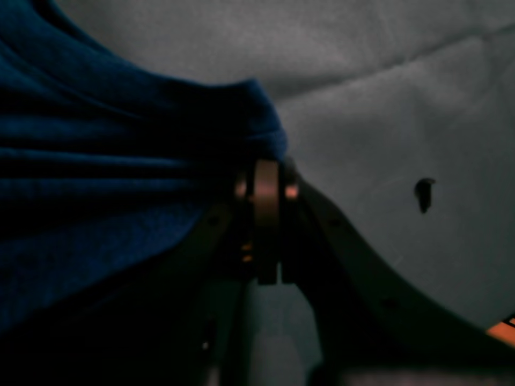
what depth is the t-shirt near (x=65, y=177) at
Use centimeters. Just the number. 11.7
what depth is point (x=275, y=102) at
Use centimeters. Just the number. 14.6
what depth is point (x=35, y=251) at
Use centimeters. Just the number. 11.5
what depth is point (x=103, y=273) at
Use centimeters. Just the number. 11.7
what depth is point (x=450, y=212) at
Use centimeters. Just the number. 16.3
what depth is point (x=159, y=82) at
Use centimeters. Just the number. 11.5
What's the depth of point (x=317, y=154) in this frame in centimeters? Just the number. 14.9
